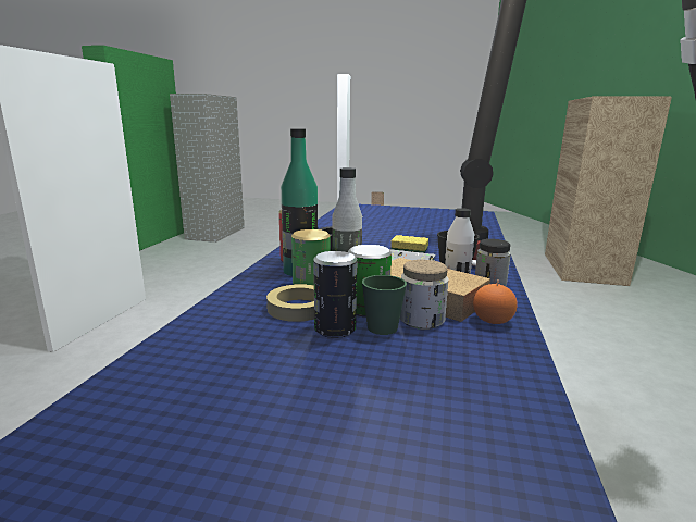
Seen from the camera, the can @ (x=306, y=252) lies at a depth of thirty-two inches.
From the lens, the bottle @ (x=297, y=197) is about thirty-five inches away.
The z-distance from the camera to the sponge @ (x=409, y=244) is forty-four inches.
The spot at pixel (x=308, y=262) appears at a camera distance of thirty-three inches.
